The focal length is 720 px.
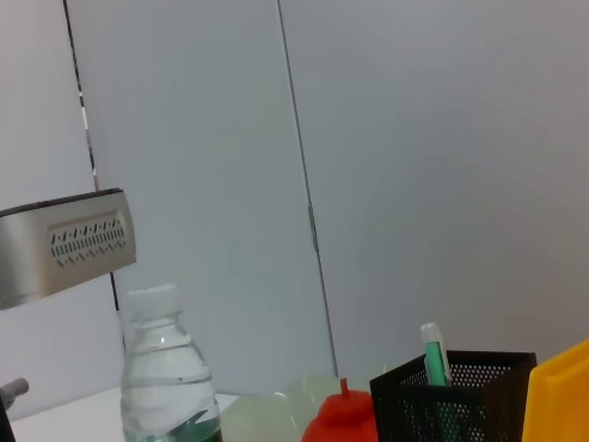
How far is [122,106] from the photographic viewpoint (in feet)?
3.161

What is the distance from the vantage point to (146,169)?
94.6 centimetres

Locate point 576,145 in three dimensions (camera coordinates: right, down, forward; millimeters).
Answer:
(210, -56, 532)

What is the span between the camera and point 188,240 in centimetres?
90.5

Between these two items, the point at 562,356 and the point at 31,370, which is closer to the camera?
the point at 562,356

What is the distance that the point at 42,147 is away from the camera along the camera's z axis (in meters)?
0.989

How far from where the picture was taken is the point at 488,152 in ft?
1.916

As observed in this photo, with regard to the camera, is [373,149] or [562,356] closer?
[562,356]

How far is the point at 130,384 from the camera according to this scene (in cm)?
47.1

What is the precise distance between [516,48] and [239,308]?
44.8 cm

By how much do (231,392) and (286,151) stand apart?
12.58 inches

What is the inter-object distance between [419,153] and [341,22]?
149 millimetres

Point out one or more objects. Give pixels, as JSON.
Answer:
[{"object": "clear water bottle", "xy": [171, 424]}]

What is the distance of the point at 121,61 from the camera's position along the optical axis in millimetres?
950

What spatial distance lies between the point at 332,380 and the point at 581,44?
0.353 m

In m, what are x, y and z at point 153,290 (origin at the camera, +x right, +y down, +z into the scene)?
(-0.089, 0.044, 0.464)

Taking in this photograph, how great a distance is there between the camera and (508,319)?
595 millimetres

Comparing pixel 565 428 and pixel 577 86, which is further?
pixel 577 86
